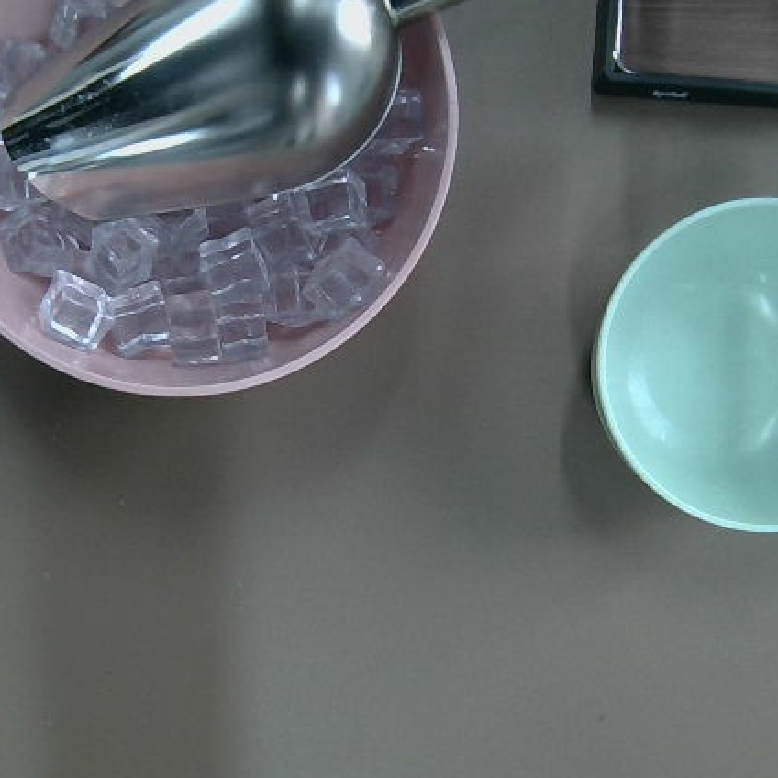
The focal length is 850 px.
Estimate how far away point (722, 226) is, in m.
0.35
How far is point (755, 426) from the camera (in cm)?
38.1
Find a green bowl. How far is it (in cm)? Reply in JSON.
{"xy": [740, 355], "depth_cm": 38.2}
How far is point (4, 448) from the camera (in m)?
0.40
